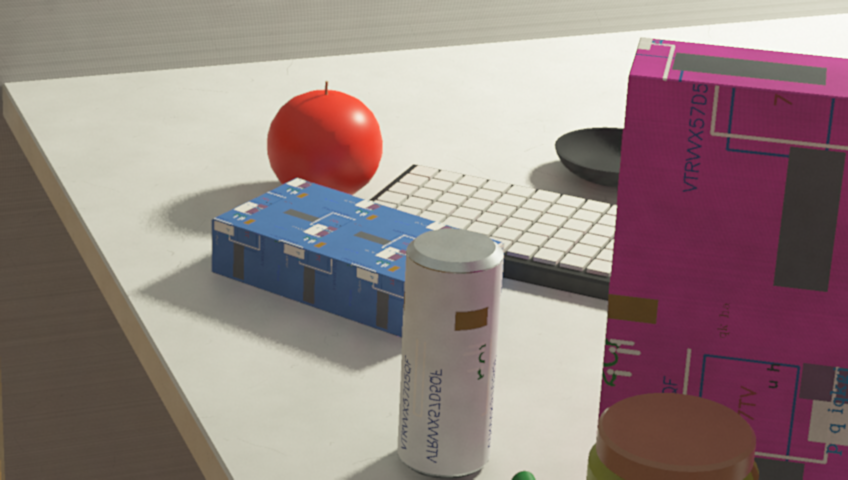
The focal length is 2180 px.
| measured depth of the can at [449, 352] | 1188 mm |
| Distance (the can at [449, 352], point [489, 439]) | 71 mm |
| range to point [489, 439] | 1231 mm |
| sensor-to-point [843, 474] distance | 1103 mm |
